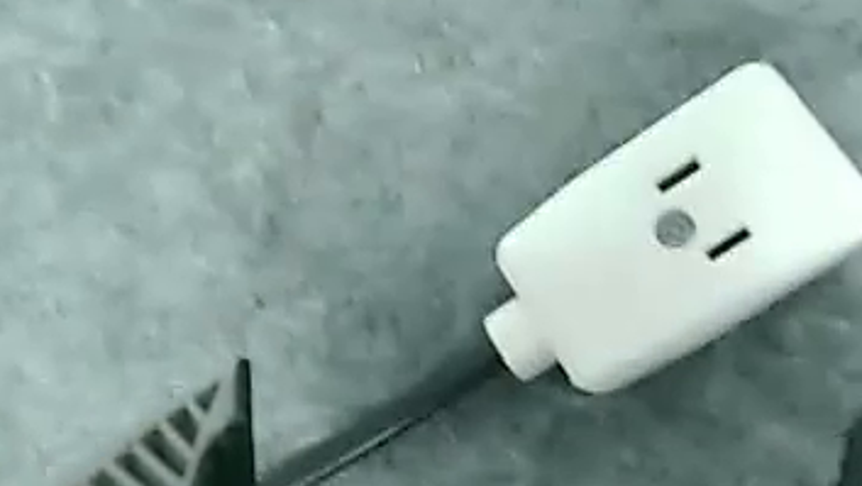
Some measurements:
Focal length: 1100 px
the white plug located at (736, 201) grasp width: 3.1 cm.
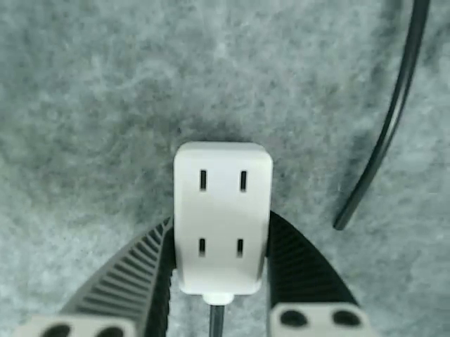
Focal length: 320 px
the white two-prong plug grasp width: 3.0 cm.
